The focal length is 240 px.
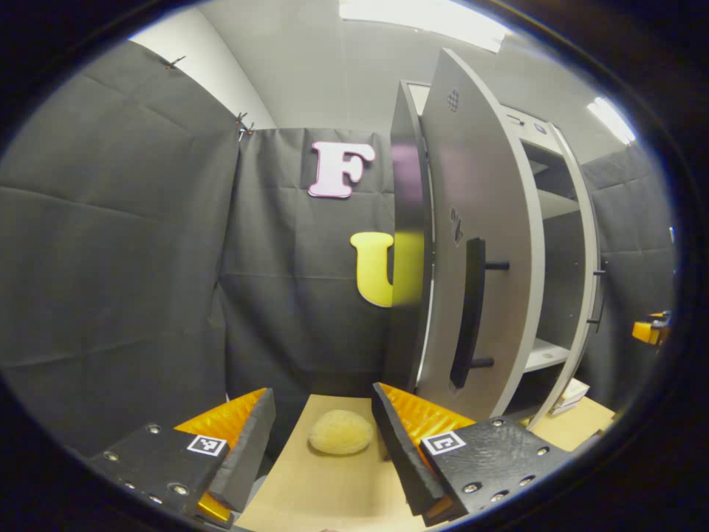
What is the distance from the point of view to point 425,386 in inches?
15.18

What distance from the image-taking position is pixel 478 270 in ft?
0.61

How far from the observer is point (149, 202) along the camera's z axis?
46.3 cm

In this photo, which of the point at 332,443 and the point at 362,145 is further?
the point at 362,145

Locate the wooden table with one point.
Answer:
(323,488)

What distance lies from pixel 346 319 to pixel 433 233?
1.945 ft

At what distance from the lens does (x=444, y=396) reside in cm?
28.2

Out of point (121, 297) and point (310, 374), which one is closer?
point (121, 297)

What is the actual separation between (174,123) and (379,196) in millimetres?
903

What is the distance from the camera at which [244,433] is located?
0.253ft

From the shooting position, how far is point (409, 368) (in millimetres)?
424

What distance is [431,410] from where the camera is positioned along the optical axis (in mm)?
104

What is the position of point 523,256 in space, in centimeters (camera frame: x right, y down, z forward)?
(14.4, -0.9, 16.2)

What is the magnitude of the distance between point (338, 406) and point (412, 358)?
589mm

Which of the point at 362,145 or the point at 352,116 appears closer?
the point at 362,145

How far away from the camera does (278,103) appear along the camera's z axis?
6.648ft

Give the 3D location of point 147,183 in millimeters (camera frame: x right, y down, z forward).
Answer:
(-579, -280, 441)

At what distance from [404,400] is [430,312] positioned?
12.40 inches
